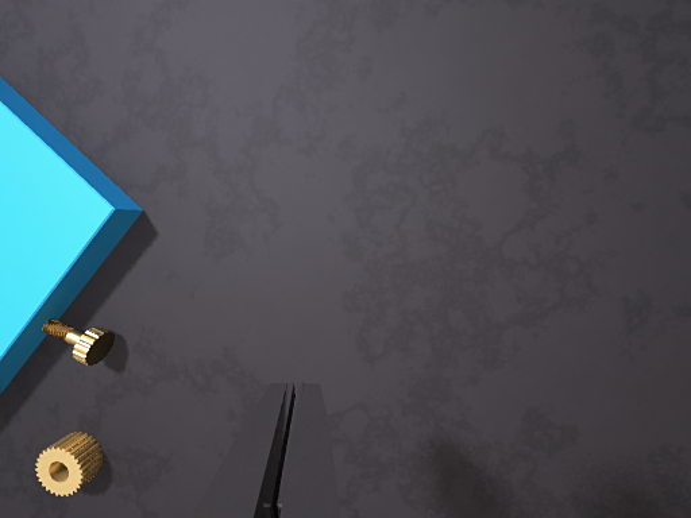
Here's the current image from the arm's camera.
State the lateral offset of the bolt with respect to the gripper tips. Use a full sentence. Compared with the fingertips, the bolt sits off to the side by 12.1 cm left.
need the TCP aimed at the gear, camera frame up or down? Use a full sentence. As shown by the wrist cam, the gripper reaches the gear in aim by moving down.
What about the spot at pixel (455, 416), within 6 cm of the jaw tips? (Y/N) N.
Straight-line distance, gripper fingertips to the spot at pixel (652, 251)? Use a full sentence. The gap between the jaw tips and the spot at pixel (652, 251) is about 17.1 cm.
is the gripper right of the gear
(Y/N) Y.
